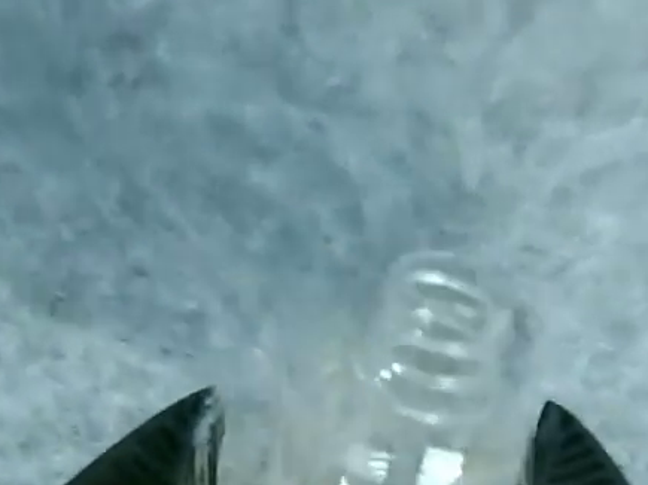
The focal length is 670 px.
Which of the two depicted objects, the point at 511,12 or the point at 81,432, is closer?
the point at 511,12

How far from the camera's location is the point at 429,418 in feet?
0.41

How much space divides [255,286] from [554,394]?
0.06m

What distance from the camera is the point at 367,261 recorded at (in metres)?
0.12

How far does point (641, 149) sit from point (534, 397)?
49 millimetres

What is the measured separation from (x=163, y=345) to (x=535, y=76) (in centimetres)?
8.0

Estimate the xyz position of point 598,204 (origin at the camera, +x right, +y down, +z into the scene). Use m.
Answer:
(0.044, -0.006, 0.112)

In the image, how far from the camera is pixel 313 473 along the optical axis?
0.446ft

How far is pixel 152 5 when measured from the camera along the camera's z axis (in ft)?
0.34

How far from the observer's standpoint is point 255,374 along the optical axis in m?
0.13

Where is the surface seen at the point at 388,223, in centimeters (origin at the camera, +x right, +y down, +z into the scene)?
(1.1, -0.3, 11.5)

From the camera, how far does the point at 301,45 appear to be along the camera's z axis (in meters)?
0.10

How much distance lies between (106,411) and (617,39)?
0.11m

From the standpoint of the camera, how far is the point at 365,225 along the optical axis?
4.53 inches

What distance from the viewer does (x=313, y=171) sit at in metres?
0.11

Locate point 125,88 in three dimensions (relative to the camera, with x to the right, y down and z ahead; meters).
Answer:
(-0.031, -0.024, 0.107)

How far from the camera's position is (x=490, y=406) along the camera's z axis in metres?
0.13

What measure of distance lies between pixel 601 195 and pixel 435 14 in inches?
1.56

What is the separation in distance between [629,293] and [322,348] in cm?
5.4
